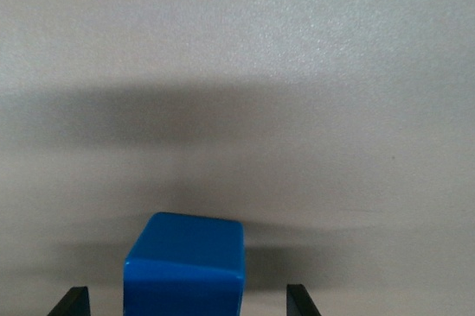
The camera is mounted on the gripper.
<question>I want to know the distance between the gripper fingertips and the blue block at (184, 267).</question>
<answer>roughly 1.4in</answer>
